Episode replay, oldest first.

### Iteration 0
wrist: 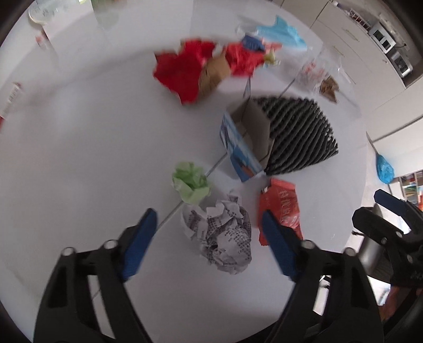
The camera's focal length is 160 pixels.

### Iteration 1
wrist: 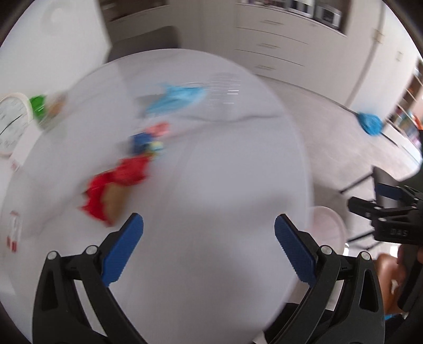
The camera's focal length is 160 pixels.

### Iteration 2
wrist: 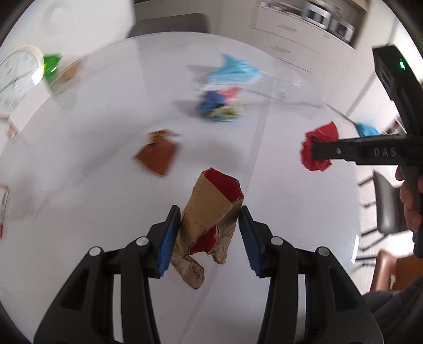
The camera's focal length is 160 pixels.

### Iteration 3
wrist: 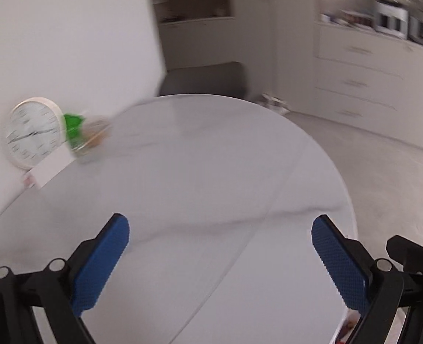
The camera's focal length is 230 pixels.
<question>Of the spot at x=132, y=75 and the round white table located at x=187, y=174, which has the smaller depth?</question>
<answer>The round white table located at x=187, y=174.</answer>
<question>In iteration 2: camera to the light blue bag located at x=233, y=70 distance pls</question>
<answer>0.299 m.</answer>
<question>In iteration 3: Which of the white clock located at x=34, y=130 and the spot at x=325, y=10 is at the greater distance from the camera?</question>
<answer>The spot at x=325, y=10.</answer>
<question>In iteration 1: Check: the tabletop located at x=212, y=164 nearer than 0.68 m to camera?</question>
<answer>Yes.</answer>
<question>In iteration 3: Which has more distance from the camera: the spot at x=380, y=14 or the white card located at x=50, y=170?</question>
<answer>The spot at x=380, y=14.</answer>
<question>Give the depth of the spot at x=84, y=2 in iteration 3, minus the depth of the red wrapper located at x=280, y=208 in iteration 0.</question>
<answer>0.465 m.</answer>
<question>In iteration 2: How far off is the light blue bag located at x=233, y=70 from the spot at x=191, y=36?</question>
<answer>0.443 m.</answer>
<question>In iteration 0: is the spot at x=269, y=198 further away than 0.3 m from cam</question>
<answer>No.</answer>
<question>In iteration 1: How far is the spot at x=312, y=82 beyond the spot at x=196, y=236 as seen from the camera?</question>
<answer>1.200 m.</answer>
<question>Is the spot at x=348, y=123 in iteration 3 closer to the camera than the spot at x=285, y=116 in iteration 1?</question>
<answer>No.</answer>
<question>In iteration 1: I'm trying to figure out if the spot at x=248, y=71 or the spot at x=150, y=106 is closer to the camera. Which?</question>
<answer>The spot at x=150, y=106.</answer>
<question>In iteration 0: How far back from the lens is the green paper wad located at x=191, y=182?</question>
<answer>0.136 m.</answer>
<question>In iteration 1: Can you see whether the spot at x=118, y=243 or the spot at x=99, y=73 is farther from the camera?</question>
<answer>The spot at x=99, y=73.</answer>
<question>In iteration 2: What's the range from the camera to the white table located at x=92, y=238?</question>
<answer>0.167 m.</answer>
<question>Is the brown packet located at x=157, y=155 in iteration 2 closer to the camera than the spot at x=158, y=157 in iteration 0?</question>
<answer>No.</answer>
